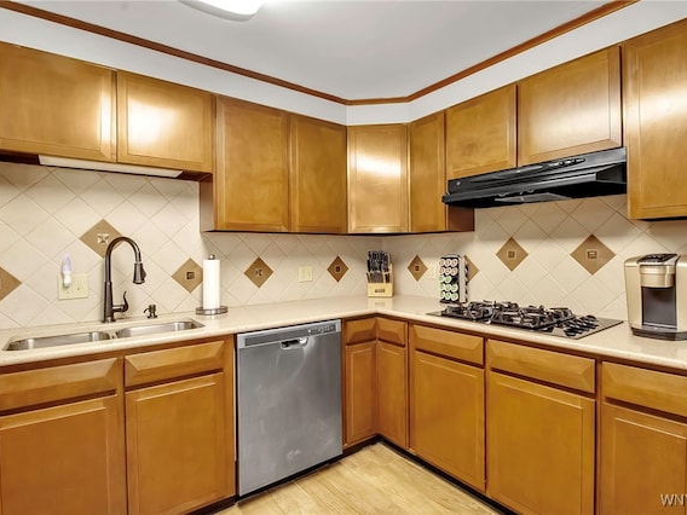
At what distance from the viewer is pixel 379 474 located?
2220 mm

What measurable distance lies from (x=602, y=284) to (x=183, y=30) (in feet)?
8.23

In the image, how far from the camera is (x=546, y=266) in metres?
2.25

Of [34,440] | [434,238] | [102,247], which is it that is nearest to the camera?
[34,440]

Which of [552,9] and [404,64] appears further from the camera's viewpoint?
[404,64]

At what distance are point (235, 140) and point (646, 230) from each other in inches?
87.7

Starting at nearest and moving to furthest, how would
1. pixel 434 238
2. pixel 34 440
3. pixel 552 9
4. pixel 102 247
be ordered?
1. pixel 34 440
2. pixel 552 9
3. pixel 102 247
4. pixel 434 238

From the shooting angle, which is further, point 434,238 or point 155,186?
point 434,238

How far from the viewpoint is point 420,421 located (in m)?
2.23

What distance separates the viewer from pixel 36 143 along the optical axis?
5.72 feet

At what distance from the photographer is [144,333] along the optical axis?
209 centimetres

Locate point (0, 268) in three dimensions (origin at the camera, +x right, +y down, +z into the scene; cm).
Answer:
(-165, 6, 188)

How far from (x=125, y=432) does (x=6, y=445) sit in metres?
0.38

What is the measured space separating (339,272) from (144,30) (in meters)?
1.96

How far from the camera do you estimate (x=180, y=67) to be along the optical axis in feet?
7.02

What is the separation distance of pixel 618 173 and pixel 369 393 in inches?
70.6

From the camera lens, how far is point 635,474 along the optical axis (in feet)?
4.52

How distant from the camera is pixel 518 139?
82.8 inches

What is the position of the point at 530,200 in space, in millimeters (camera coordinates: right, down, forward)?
(1035, -318, 2136)

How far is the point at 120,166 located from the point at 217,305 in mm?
916

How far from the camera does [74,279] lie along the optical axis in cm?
204

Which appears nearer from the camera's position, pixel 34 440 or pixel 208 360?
pixel 34 440

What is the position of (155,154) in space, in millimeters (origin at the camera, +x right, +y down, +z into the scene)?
(-986, -543, 2038)
